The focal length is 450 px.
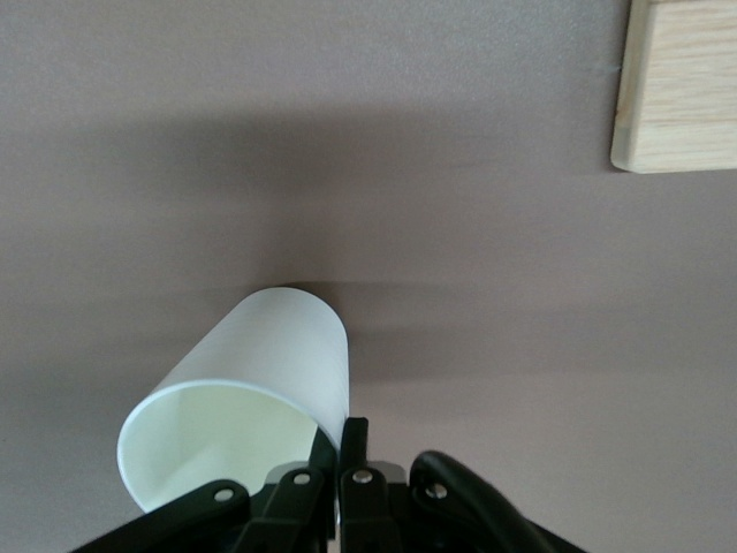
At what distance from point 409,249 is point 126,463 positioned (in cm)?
12.6

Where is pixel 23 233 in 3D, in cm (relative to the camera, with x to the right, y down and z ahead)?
(-14.7, -1.9, 18.7)

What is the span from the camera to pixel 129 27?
0.514ft

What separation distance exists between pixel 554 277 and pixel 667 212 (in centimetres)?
5.0

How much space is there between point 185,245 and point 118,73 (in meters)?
0.069

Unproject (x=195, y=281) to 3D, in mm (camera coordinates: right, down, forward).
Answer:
(-77, 1, 194)

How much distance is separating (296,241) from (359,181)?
0.037 m

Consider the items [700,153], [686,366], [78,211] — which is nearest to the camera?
[700,153]

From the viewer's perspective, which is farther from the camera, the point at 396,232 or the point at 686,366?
the point at 686,366

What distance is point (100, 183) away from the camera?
0.178m

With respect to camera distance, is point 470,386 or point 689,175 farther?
point 470,386

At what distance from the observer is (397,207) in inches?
7.09

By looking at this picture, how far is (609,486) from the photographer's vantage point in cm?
23.6

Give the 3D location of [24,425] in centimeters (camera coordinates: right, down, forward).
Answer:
(-17.8, 7.6, 22.7)

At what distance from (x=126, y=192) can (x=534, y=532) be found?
182mm

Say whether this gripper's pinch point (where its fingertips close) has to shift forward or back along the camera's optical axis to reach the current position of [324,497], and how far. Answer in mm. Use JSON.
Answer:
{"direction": "back", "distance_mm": 47}

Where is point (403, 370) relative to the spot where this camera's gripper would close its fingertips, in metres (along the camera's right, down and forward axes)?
(0.026, -0.016, 0.046)

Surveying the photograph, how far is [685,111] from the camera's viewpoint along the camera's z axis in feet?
0.511

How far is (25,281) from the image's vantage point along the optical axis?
19.6 cm

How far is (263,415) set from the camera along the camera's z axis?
190 mm

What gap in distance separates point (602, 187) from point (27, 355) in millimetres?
268

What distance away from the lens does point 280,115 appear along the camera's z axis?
16.7 cm

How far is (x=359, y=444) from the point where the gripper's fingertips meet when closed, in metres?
0.028

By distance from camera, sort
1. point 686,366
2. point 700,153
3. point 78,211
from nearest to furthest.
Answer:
point 700,153, point 78,211, point 686,366

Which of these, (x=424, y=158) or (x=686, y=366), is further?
(x=686, y=366)

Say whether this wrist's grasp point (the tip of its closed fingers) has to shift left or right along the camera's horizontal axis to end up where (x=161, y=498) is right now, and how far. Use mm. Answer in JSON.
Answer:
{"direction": "left", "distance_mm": 59}

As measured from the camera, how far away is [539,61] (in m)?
0.159
